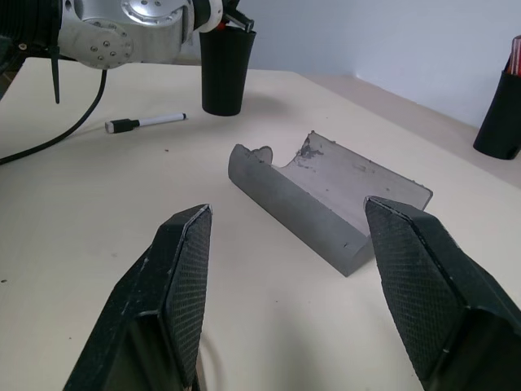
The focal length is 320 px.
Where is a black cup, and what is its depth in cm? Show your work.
Location: (226, 85)
Endpoints: (212, 113), (229, 27)
Size in pixels = sqrt((229 - 212)**2 + (113 - 27)**2) = 88 px
Actual size ~ 11.6 cm
Depth = focal length * actual size / size in pixels = 320 * 11.6 / 88 = 42.2 cm
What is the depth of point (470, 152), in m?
0.494
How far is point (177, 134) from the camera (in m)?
0.393
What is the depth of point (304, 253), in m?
0.245
